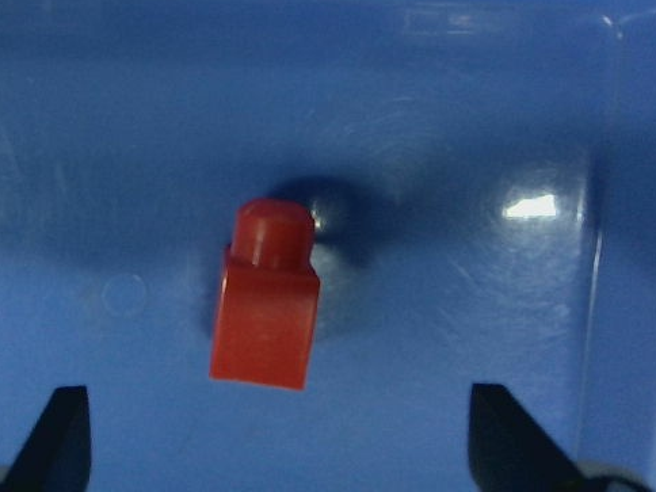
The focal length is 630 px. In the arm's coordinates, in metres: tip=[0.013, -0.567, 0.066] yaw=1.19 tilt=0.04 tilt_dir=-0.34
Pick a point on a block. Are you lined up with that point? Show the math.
Block: at (264, 301)
Going straight down, the gripper lands at: (274, 344)
Gap right in the image ~ -0.003 m
Gap up in the image ~ 0.013 m
Image right, in the arm's axes = (cos(yaw), sin(yaw)) = (cos(1.19), sin(1.19)) = (0.372, 0.928)
Image up, in the arm's axes = (-sin(yaw), cos(yaw)) = (-0.928, 0.372)
Move = gap right * image right + gap up * image up = -0.003 * (0.372, 0.928) + 0.013 * (-0.928, 0.372) = (-0.013, 0.002) m
Goal = tip + move = (0.013, -0.567) + (-0.013, 0.002) = (0.000, -0.565) m
Distance to move = sqrt((-0.013)**2 + 0.002**2) = 0.013 m
Lined up (within 0.02 m)? 0.013 < 0.02, so yes
